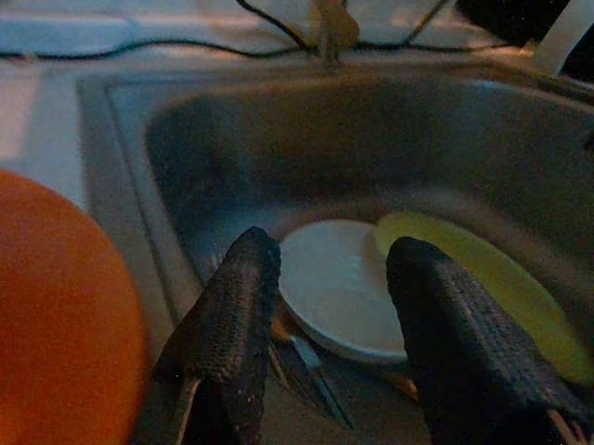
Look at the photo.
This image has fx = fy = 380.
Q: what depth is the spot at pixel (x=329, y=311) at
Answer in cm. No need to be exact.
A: 34 cm.
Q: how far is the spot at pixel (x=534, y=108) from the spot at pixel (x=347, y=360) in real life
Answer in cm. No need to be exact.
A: 36 cm.
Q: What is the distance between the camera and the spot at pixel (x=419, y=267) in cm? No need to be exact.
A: 8 cm.
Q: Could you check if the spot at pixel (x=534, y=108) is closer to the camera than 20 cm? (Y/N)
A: N.
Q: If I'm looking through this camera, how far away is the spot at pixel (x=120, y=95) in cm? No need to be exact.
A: 30 cm.
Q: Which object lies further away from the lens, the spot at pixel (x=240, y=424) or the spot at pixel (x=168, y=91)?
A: The spot at pixel (x=168, y=91).
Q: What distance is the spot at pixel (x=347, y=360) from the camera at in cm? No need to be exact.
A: 32 cm.
